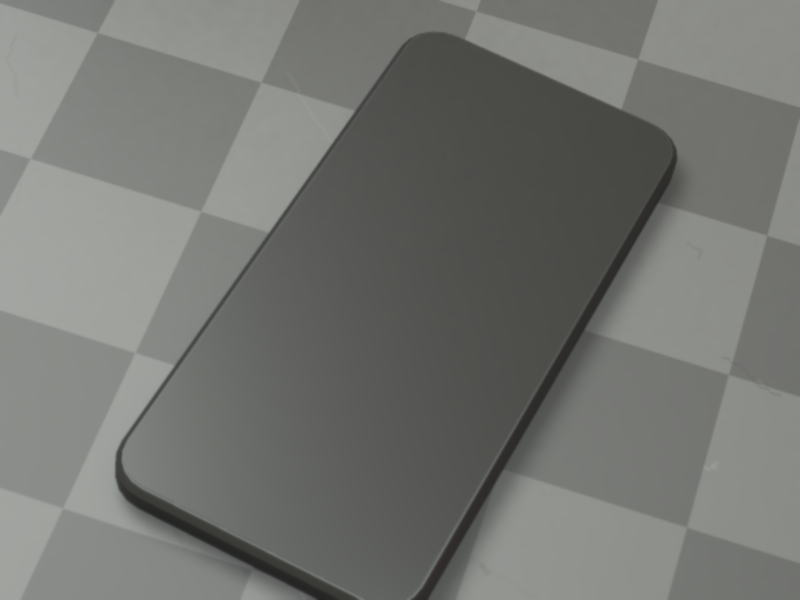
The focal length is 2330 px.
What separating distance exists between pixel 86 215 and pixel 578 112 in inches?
4.97

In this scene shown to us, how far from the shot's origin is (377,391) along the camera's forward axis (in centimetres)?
53.5

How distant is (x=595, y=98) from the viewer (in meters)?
0.593

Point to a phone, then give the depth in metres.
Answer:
(398,325), 0.546 metres

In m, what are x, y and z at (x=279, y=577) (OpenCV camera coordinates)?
(-0.026, 0.061, 0.510)

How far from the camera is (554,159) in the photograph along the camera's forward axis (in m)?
0.580

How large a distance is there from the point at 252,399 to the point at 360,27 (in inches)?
4.93

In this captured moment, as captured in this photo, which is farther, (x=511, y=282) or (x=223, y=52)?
(x=223, y=52)

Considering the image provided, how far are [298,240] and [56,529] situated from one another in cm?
9.3

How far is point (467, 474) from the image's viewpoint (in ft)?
1.719

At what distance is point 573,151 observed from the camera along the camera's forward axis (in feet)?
1.908

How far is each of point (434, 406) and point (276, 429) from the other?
1.45 inches

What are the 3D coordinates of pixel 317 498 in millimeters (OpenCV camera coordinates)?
(-18, 44, 517)

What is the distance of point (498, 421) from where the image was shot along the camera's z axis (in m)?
0.533

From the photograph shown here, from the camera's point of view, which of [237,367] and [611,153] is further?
[611,153]

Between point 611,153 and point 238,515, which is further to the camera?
point 611,153

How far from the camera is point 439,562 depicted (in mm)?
511

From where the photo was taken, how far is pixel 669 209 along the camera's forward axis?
58.4 centimetres
